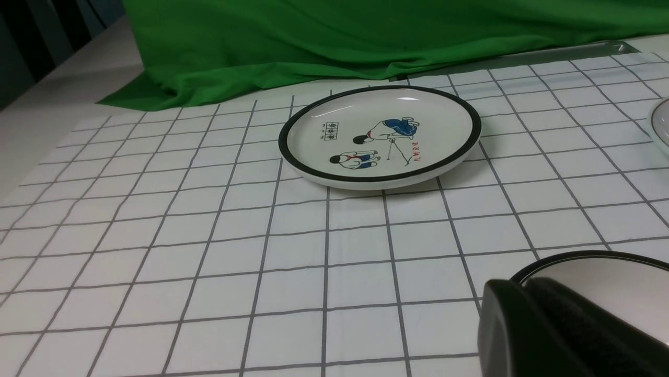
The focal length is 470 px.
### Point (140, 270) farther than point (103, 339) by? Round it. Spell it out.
five centimetres

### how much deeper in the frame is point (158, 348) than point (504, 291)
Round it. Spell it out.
nineteen centimetres

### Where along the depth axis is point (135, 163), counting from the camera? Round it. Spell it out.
forty-nine centimetres

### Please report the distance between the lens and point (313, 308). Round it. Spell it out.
thirty centimetres

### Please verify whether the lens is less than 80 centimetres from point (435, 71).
yes

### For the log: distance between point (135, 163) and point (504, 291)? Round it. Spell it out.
forty-six centimetres

